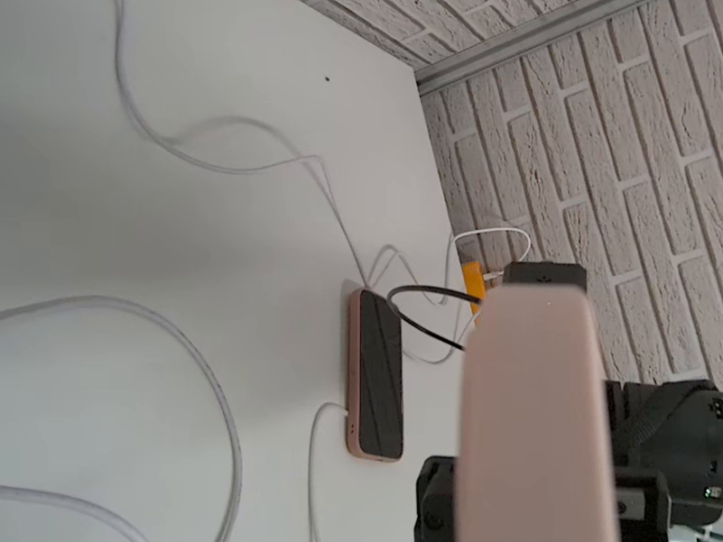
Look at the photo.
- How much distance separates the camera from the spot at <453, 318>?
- 78 cm.
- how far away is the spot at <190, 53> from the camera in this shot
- 52 cm.
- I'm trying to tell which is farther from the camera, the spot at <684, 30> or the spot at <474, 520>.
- The spot at <684, 30>.
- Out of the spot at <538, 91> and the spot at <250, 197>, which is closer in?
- The spot at <250, 197>.
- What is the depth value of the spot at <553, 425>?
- 7 cm.
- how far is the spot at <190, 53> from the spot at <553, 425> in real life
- 51 cm.
